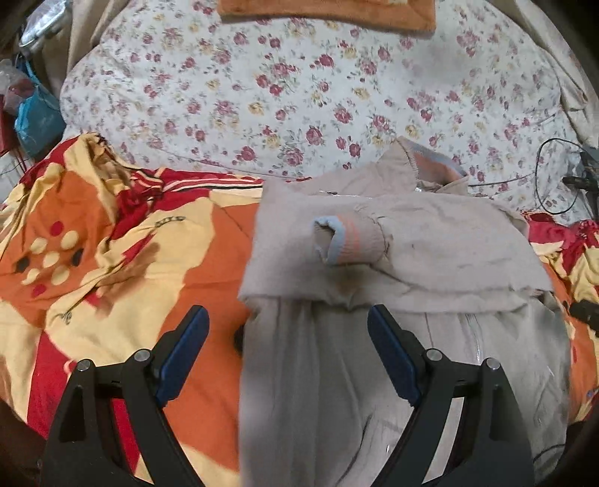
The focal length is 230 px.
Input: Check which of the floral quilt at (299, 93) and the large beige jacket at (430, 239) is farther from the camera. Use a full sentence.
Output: Comparing the large beige jacket at (430, 239) and the floral quilt at (299, 93), the more distant object is the floral quilt.
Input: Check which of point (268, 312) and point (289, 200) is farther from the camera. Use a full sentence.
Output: Comparing point (289, 200) and point (268, 312), the more distant object is point (289, 200).
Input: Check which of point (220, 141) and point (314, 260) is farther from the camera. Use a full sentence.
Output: Comparing point (314, 260) and point (220, 141), the more distant object is point (220, 141).
